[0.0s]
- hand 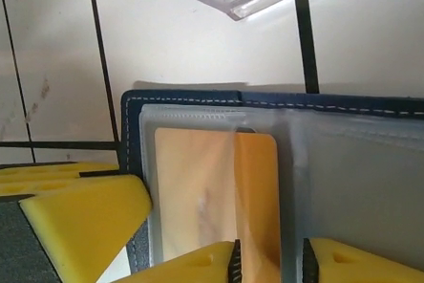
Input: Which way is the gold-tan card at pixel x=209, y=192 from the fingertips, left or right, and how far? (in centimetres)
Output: 1.9 centimetres to the left.
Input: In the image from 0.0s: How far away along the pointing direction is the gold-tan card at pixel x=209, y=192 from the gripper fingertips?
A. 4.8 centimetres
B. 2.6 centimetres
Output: B
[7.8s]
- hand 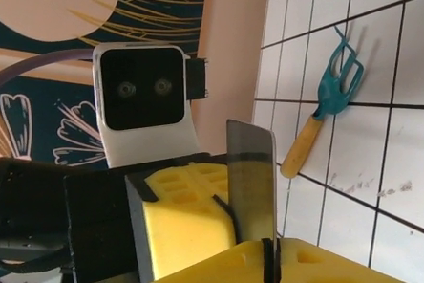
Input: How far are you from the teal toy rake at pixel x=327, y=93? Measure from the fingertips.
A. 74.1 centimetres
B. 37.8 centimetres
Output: B
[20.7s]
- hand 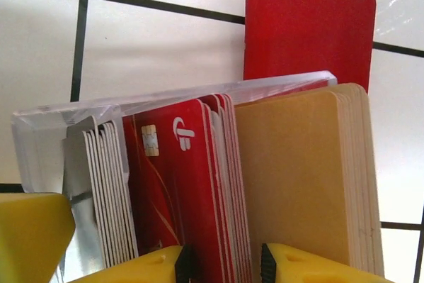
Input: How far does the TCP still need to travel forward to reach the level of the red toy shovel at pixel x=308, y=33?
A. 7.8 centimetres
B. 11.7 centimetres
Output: A
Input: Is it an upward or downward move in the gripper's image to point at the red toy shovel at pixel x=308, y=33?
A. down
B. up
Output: B
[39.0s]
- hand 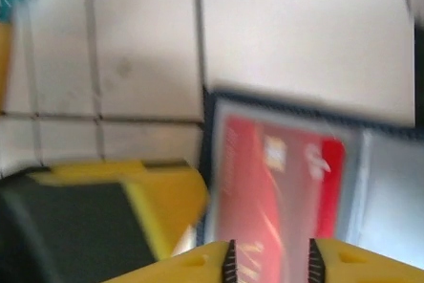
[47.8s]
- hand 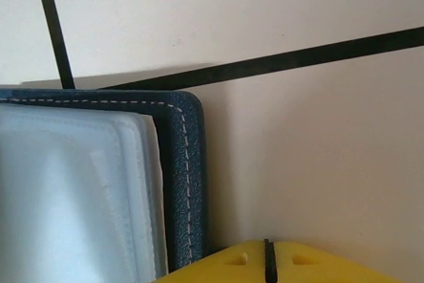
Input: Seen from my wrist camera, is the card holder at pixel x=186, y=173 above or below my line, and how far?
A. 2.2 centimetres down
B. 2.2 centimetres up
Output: B
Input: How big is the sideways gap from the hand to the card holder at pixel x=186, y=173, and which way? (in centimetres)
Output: 2.0 centimetres to the left.
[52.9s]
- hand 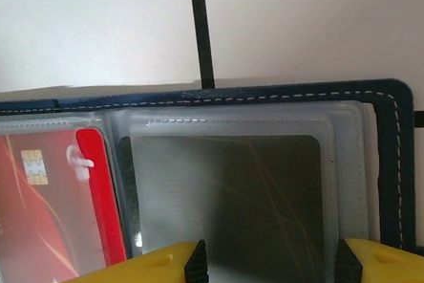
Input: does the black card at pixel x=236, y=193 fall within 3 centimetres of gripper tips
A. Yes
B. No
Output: A
